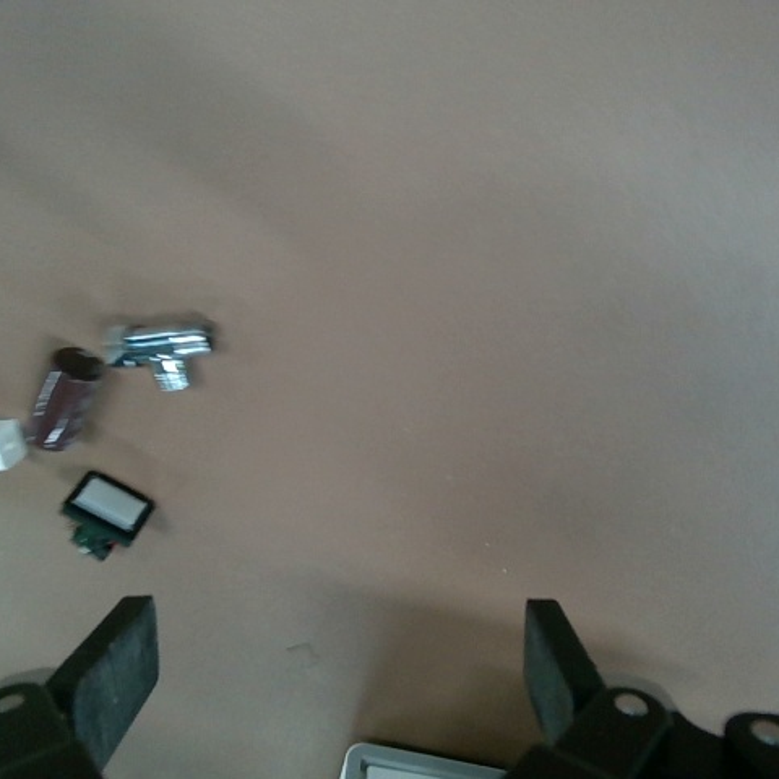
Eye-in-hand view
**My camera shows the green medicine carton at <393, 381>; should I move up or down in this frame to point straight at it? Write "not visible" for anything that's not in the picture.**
not visible

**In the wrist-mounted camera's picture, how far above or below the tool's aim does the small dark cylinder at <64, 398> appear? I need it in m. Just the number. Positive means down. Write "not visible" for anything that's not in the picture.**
-0.043

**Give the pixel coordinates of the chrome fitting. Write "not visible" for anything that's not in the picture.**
<166, 344>

